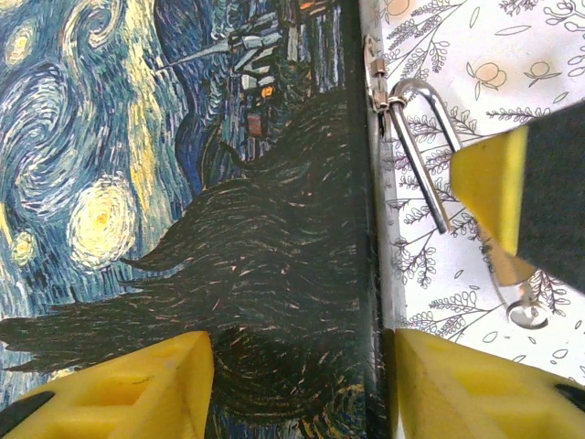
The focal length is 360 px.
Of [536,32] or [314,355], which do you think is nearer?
[314,355]

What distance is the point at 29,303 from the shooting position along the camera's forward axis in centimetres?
13.0

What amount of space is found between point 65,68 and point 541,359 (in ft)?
0.71

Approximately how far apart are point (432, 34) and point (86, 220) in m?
0.18

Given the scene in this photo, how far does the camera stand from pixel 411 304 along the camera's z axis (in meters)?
0.16

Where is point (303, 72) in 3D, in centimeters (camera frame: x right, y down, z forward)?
(0.2, -4.0, 9.7)

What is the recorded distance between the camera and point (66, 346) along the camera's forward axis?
0.394 feet

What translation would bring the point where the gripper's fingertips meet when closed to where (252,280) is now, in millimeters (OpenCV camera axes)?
(-13, -18, 2)

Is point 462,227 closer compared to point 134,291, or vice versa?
point 134,291

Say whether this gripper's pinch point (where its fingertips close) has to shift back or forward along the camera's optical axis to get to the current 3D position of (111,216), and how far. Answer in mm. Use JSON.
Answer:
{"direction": "forward", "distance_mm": 25}

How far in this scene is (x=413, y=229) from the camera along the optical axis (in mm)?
162

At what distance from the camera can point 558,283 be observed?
138mm

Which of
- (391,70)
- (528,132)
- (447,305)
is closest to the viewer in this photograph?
(528,132)

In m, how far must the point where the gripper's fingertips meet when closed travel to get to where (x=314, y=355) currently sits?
0.007

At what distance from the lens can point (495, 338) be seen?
0.14 m

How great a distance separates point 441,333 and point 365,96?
10.9 cm

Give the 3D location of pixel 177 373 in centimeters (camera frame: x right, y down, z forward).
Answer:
(-2.4, 3.1, 7.1)

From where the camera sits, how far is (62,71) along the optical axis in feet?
0.46

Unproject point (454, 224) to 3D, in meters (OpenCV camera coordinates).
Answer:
(0.070, 0.002, 0.156)

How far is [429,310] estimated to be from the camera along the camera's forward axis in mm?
153

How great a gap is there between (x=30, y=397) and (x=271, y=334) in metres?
0.05

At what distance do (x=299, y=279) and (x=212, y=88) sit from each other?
6.4 centimetres

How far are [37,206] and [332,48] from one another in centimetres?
12.3

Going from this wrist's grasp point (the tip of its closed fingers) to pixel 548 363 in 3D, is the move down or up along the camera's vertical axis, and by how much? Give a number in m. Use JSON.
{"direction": "down", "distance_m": 0.020}

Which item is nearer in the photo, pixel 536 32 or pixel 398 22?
pixel 536 32

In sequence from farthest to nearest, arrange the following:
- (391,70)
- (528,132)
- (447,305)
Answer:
(391,70) → (447,305) → (528,132)

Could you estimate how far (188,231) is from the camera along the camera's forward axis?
0.11 metres
